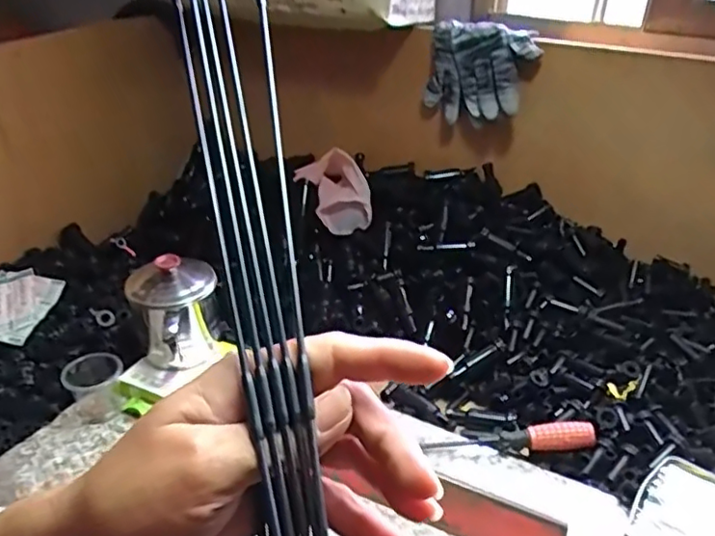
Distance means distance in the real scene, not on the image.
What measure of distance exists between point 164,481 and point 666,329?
0.60 metres

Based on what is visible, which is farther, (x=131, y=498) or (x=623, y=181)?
(x=623, y=181)

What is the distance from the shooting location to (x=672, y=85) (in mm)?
666

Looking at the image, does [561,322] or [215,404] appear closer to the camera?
[215,404]

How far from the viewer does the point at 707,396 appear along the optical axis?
0.57m

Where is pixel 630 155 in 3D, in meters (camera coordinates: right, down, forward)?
(0.314, -0.129, 0.710)

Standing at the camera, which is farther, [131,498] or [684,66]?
[684,66]

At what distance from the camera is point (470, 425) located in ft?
1.94

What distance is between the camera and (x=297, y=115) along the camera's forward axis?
35.06 inches

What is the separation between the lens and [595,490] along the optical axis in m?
0.51

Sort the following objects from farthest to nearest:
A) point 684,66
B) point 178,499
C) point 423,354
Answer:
point 684,66 → point 423,354 → point 178,499

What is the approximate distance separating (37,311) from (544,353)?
54.6cm

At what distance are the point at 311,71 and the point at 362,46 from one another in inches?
3.21

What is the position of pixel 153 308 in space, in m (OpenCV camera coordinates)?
(-0.185, 0.037, 0.563)

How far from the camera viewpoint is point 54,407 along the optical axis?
58.2cm

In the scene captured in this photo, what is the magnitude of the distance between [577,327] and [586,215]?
0.17m

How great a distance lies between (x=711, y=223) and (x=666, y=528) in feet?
1.41

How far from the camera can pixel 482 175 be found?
0.80 metres

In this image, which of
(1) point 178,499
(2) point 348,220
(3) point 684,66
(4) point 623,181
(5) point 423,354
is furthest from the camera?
(2) point 348,220

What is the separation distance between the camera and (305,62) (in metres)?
0.82

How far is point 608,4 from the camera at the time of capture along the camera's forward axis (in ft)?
2.87

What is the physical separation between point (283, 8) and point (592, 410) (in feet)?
1.86

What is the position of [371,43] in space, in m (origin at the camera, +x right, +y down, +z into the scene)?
(0.018, -0.286, 0.788)
